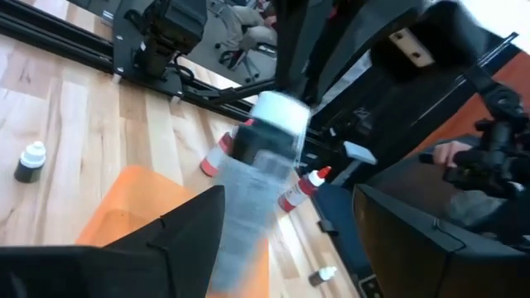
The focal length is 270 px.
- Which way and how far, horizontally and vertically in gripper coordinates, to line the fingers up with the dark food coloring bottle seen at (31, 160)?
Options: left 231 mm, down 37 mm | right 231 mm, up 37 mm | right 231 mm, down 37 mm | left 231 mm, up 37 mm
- left 231 mm, down 37 mm
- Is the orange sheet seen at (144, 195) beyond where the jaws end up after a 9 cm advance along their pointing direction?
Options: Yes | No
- Yes
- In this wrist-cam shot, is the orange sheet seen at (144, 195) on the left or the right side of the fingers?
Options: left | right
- left
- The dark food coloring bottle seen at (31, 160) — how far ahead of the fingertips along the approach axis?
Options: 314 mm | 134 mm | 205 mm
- 134 mm
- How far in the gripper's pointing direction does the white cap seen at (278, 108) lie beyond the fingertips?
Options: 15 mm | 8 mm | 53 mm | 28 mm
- 28 mm
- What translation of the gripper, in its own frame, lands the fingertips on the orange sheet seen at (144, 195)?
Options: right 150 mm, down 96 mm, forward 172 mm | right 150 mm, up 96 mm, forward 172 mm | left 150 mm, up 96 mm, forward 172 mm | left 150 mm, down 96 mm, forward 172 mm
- left 150 mm, down 96 mm, forward 172 mm
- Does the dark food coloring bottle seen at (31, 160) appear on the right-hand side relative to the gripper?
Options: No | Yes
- No
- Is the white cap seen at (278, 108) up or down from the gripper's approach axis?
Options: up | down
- up
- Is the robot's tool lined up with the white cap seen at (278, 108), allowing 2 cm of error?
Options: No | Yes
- No
